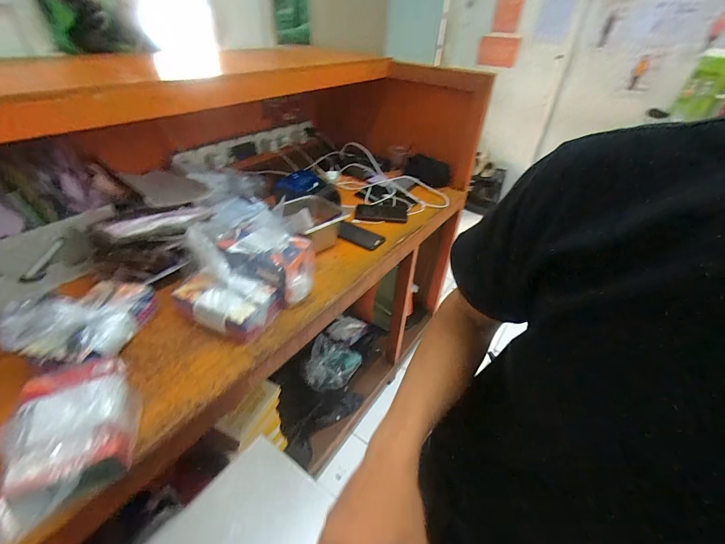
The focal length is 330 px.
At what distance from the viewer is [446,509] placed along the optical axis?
0.390 meters

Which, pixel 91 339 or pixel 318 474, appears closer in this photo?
pixel 91 339

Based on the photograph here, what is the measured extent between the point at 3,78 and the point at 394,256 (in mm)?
1104

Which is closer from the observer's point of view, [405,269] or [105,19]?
[105,19]

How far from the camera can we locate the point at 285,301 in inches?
27.98

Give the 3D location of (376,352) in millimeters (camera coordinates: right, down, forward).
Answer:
(71, 379, 1566)

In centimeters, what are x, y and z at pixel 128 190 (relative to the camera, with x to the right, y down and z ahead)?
(-60.7, -21.2, 85.5)

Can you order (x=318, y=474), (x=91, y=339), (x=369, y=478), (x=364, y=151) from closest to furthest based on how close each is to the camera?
1. (x=369, y=478)
2. (x=91, y=339)
3. (x=318, y=474)
4. (x=364, y=151)

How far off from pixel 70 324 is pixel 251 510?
0.432 meters

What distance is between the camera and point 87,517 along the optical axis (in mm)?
443

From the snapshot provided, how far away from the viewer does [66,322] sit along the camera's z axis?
0.551 meters

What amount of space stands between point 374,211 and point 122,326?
75.2cm

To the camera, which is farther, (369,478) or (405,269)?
(405,269)

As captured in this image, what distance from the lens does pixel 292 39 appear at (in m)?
1.584

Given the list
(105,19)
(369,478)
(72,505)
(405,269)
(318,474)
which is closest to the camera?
(369,478)

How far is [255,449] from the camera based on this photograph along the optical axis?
18.25 inches

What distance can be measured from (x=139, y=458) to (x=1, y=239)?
58.8 cm

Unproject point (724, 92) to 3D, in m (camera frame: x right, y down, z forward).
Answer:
(1.896, -0.941, 1.717)

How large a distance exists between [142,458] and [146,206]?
24.55 inches

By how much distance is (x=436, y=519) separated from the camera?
38.9cm

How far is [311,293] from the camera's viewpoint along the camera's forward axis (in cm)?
75.2

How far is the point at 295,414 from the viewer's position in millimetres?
1259

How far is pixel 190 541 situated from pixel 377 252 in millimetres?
704
